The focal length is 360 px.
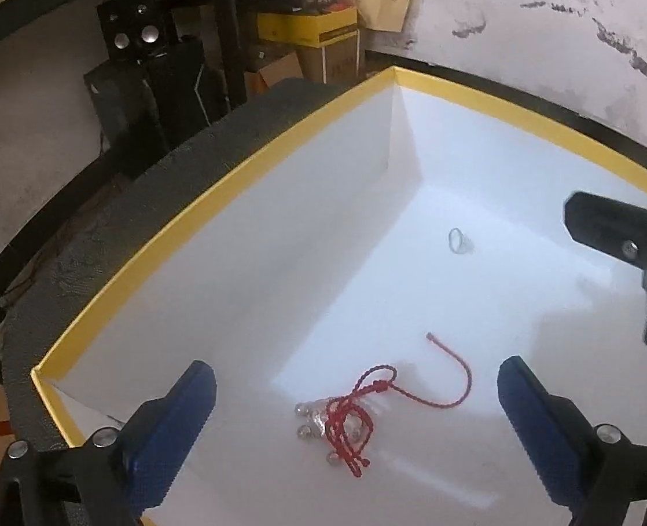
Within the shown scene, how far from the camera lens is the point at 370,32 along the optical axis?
1.372 meters

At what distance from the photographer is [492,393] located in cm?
19.4

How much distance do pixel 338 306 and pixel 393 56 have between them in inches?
60.94

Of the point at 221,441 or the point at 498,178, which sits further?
the point at 498,178

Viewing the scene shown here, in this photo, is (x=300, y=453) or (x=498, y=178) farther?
(x=498, y=178)

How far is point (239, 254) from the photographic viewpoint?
0.198m

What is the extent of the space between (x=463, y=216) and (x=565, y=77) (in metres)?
1.336

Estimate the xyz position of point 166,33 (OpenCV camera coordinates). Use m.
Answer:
(-0.422, -0.589, 0.718)

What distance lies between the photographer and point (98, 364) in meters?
0.133

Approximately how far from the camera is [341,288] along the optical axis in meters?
0.249

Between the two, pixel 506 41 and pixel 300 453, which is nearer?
pixel 300 453

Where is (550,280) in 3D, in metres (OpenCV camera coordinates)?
(0.178, 0.014, 0.239)

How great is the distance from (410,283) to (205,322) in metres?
0.142

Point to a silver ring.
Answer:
(459,240)

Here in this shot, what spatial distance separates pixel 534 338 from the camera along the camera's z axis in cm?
21.3

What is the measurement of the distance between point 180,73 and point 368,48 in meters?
1.014

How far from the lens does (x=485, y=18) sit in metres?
1.060

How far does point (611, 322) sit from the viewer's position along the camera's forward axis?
0.687ft
